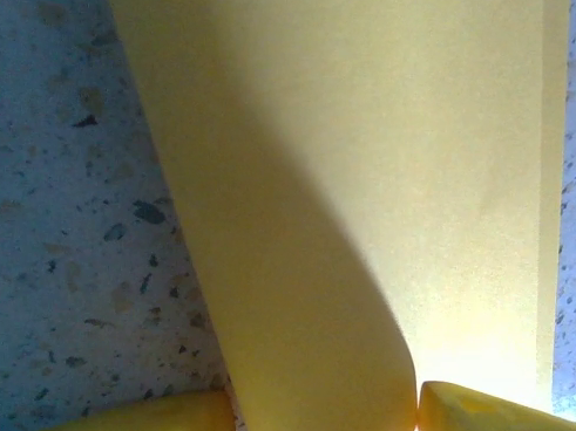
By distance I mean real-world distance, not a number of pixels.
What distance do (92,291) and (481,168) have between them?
7.8 centimetres

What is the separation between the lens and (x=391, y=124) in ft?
0.27

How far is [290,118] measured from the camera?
76 millimetres

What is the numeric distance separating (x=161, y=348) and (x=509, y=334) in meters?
0.09

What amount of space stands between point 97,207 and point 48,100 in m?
0.02

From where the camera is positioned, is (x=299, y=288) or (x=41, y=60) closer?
(x=41, y=60)

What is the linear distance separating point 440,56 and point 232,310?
2.35 inches

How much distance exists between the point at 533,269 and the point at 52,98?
10.9cm

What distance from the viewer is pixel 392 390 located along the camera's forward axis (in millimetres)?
100

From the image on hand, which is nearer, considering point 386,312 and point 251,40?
point 251,40

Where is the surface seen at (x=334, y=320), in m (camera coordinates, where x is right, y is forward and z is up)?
(0.009, 0.089, -0.021)

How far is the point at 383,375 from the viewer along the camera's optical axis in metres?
0.10

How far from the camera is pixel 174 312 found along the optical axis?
80mm

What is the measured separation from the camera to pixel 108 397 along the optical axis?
0.08 metres

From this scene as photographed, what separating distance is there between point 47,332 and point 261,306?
0.04 m

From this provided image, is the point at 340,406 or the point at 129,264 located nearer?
the point at 129,264

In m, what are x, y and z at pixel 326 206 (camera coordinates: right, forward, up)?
(0.007, 0.082, 0.002)

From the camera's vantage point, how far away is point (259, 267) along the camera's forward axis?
81mm

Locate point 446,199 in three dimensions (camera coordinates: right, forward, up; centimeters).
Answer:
(3.3, 9.3, 0.3)

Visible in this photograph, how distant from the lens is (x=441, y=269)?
0.318 feet

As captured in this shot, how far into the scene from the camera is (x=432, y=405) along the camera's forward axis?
0.08 meters
